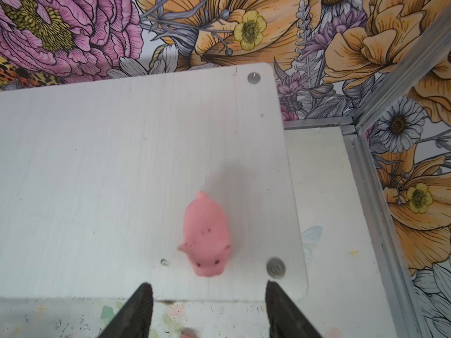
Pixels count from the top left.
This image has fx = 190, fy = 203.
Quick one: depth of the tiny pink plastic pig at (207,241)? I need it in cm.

11.7 centimeters.

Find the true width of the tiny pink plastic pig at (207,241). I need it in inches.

1.2 inches.

